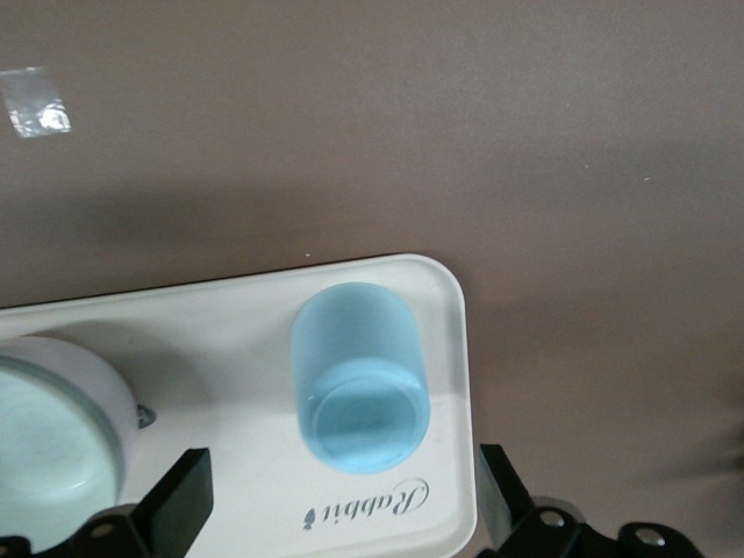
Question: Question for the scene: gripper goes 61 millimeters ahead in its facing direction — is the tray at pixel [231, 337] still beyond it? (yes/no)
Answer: Yes.

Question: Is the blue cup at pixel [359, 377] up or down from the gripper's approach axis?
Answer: Up.

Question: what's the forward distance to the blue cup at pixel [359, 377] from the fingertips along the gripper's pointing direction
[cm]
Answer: Roughly 2.0 centimeters.

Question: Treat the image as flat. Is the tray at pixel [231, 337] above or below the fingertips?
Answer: Above.

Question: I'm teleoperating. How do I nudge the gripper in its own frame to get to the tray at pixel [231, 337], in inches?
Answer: 2.9 inches to the left, then 0.9 inches up, then 3.8 inches forward.

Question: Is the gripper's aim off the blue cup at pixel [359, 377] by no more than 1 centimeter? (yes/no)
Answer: No.

